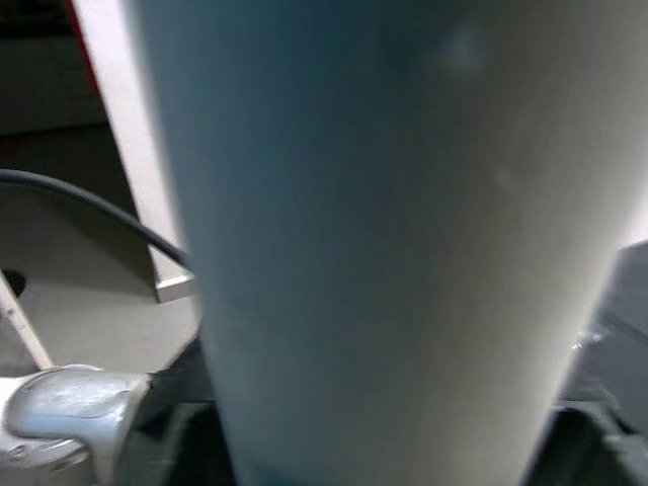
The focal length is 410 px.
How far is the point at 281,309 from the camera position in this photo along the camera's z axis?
2.05 inches

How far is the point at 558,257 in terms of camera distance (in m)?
0.047

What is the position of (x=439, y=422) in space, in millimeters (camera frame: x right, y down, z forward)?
(16, 26, 57)

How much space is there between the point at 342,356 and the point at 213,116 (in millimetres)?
33

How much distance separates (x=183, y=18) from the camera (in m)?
0.042

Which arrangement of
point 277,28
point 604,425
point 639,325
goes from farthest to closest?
point 639,325 → point 604,425 → point 277,28

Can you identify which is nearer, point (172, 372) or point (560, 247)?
point (560, 247)

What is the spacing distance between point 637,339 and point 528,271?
0.370m

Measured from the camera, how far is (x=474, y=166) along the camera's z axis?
0.042 metres

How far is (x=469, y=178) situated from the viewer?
42mm

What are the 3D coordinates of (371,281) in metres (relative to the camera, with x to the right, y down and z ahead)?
(0.005, 0.005, 0.047)

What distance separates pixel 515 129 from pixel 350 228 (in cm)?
1.9

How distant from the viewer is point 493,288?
0.047 meters

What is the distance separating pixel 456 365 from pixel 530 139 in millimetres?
29

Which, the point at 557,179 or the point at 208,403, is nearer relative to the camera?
the point at 557,179

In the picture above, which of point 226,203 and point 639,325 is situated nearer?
point 226,203

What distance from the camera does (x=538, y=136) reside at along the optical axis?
0.041 metres

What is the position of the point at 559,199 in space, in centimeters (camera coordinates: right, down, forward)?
(2.5, -0.4, 4.4)

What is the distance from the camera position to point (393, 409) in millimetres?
56

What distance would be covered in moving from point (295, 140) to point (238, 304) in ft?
0.080

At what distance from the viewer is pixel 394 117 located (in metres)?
0.040

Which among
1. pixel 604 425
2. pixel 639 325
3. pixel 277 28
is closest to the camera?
pixel 277 28
